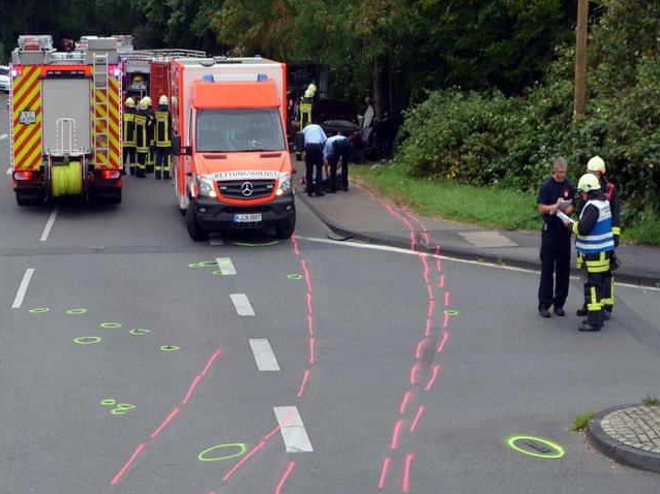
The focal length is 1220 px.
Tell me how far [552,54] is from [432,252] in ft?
43.9

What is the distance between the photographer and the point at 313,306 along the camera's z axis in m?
15.4

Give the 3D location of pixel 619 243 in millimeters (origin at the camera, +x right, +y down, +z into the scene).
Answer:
(4628, -57, 19529)

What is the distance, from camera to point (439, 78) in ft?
113

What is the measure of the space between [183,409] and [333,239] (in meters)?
10.3

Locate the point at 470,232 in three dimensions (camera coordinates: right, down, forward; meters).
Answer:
(2.39, -0.26, 20.80)

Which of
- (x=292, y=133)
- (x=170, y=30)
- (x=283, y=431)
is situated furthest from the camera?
(x=170, y=30)

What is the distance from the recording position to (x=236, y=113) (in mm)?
21036

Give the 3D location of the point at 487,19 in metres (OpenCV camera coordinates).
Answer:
(4.10, -5.92, 31.77)

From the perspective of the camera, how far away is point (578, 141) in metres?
22.0

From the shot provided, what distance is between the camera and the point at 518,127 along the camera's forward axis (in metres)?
25.4

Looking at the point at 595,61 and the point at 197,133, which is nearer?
the point at 197,133

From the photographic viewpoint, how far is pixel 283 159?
20558 millimetres

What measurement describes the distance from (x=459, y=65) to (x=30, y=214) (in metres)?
13.6

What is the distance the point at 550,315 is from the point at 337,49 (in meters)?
20.4

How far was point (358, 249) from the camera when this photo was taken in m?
19.8

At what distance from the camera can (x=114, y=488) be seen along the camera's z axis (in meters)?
8.82

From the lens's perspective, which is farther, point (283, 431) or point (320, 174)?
point (320, 174)

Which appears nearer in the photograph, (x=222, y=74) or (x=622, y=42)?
(x=222, y=74)

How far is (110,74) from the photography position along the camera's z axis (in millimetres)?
23127

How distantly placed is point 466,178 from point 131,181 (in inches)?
323

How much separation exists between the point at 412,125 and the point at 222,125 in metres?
8.99

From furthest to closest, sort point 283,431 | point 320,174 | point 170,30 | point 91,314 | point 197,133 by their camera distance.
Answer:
1. point 170,30
2. point 320,174
3. point 197,133
4. point 91,314
5. point 283,431
